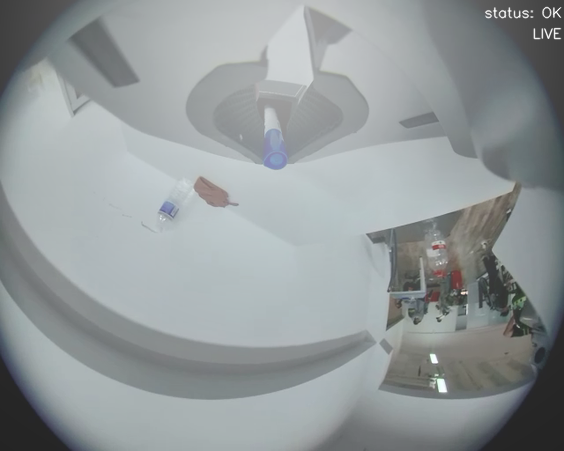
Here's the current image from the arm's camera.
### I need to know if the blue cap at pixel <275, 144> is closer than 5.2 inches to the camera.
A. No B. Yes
B. Yes

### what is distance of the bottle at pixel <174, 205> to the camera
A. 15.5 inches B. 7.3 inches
A. 15.5 inches

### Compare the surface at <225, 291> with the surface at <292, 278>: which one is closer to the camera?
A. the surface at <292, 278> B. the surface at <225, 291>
B. the surface at <225, 291>

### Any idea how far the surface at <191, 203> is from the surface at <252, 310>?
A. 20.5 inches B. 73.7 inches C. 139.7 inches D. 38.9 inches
A. 20.5 inches

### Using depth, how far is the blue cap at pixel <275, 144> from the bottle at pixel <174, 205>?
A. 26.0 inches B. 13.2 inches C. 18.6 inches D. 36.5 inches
C. 18.6 inches

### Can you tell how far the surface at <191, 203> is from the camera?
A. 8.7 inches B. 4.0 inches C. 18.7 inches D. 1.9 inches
C. 18.7 inches

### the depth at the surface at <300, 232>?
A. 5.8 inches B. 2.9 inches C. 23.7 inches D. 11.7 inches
C. 23.7 inches

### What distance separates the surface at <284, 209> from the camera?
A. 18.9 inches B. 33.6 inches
A. 18.9 inches

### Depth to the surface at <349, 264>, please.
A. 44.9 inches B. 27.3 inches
A. 44.9 inches

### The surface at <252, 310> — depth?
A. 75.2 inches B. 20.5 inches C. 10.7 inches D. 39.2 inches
B. 20.5 inches

